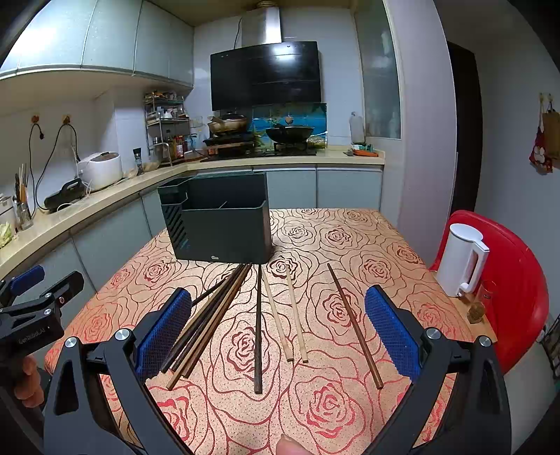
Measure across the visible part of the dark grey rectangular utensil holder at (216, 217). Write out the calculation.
Real size: about 17.0 cm
Edge pixels: (211, 175), (218, 261)
Size in the image = sqrt((218 - 211)^2 + (261 - 175)^2) = 86 px
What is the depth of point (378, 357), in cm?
20.4
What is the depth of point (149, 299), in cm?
31.7
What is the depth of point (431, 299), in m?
0.27
